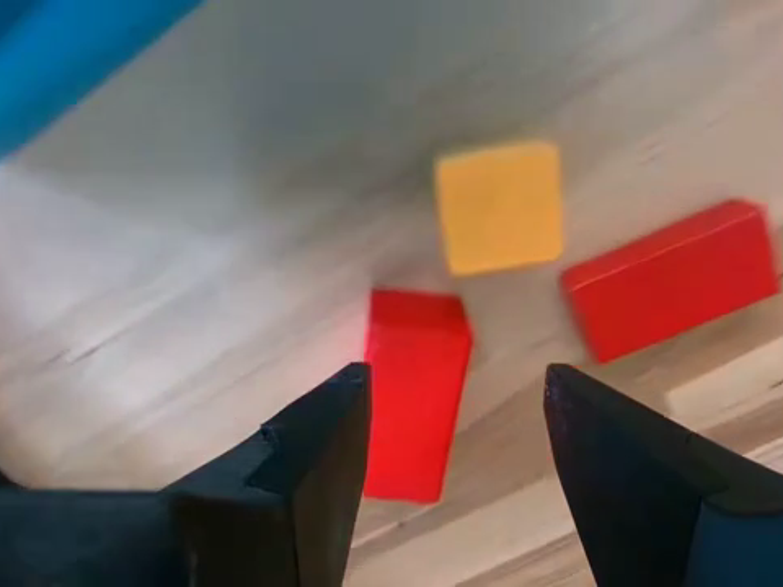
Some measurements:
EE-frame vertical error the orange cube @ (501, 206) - Up by 1.3 inches
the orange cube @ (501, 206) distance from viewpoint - 5.1 inches
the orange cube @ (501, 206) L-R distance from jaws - Right by 0.4 inches
